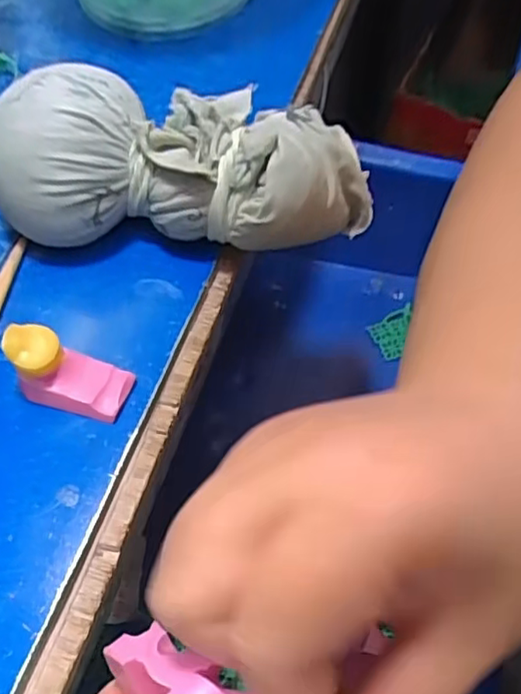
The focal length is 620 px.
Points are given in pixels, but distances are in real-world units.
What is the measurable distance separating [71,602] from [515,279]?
0.657 ft

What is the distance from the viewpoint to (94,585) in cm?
18.6

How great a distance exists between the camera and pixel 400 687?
4.89 inches

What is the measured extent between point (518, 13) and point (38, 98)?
0.614 meters

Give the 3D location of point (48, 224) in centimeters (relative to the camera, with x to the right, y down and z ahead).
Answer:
(-8.2, -4.1, 24.8)

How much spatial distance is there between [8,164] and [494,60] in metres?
0.664

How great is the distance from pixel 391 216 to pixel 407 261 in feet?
0.112

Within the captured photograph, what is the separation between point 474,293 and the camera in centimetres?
26.4

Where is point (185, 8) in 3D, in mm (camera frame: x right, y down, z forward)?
(-40, -145, 346)

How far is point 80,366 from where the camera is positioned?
0.223m

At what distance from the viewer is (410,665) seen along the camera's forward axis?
0.125 m

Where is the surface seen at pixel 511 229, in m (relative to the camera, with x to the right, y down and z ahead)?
(0.090, -0.036, 0.271)

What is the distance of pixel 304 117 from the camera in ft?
0.884

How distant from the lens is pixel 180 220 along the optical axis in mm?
255

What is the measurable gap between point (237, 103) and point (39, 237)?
8.6 cm

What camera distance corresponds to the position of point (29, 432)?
0.214 meters

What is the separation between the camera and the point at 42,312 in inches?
9.73
